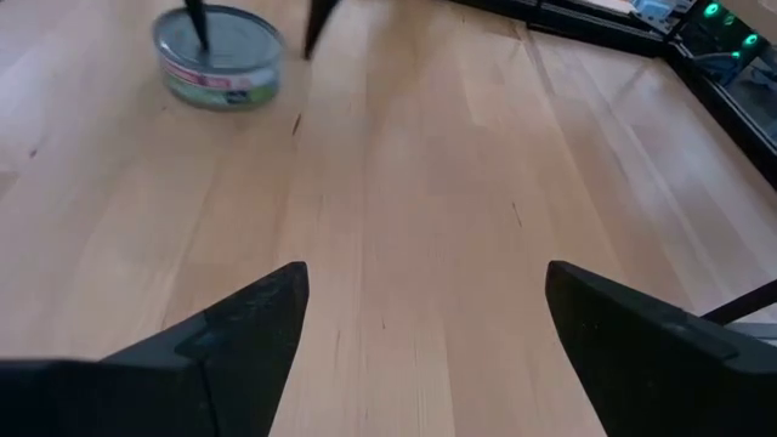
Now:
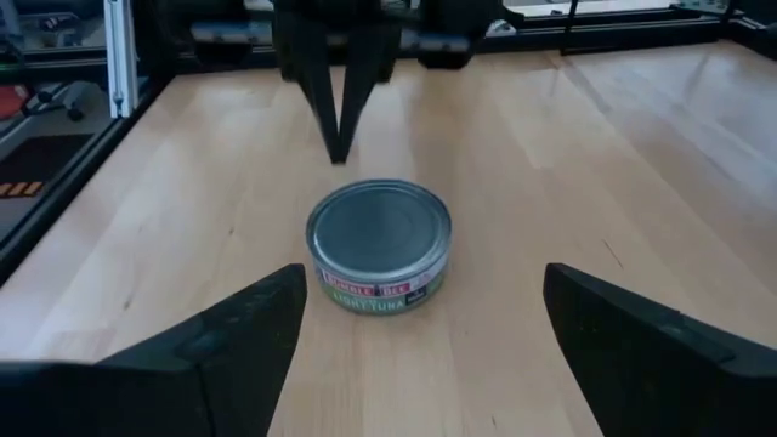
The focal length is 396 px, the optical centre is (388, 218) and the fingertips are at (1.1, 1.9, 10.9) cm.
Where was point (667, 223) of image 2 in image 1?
[567, 201]
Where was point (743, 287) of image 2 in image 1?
[606, 262]
